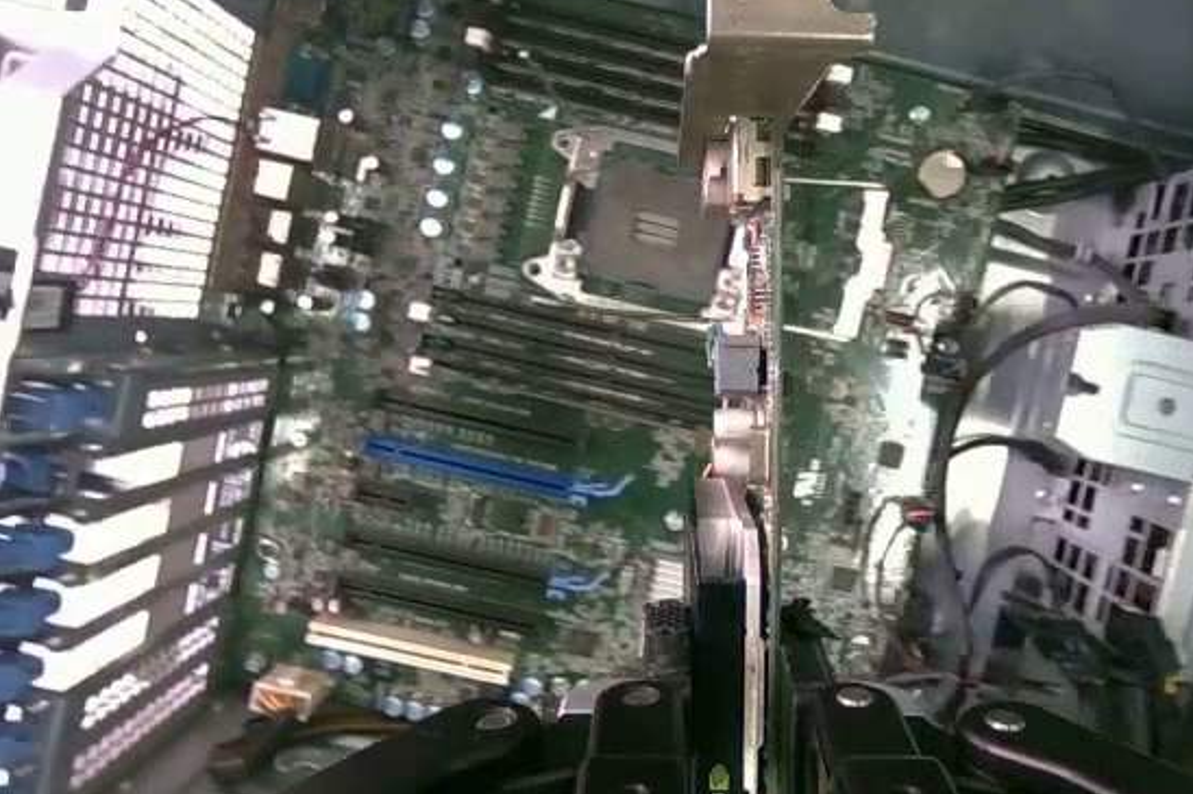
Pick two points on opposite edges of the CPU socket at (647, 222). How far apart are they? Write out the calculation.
Real span ≈ 7.5 cm
Edge pixels: (627, 311), (666, 140)
Span in the image = √((666 − 627)² + (311 − 140)²) = 175 px
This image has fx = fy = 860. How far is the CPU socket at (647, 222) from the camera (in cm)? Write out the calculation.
Depth = focal length × real span ÷ span in the image = 860 × 7.5 ÷ 175 = 36.9 cm
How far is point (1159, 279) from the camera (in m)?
0.35
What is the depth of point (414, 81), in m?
0.36
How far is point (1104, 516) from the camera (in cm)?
35.3
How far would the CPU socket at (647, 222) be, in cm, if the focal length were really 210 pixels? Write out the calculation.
Depth = focal length × real span ÷ span in the image = 210 × 7.5 ÷ 175 = 9.0 cm
